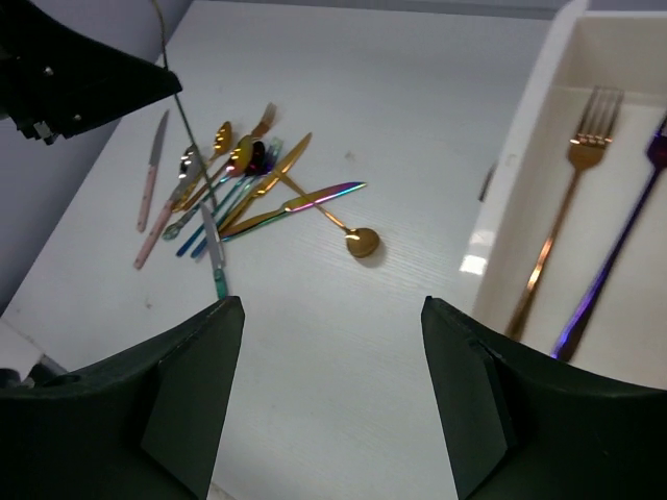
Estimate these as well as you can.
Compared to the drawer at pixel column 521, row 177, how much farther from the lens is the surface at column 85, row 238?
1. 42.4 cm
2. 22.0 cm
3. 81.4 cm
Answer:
1
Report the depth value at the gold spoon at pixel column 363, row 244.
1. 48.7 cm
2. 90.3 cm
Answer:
1
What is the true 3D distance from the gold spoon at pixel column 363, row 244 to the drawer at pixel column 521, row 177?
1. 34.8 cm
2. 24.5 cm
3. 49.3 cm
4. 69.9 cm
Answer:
2
